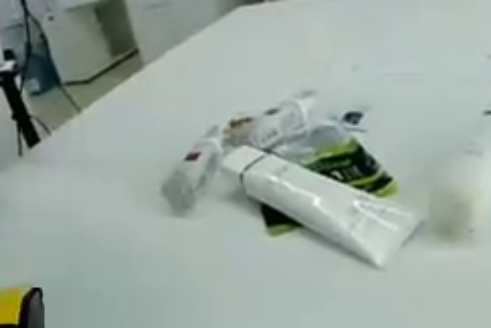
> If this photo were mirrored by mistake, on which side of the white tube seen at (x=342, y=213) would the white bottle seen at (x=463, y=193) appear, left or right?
left
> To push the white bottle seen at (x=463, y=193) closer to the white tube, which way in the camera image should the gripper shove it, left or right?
left
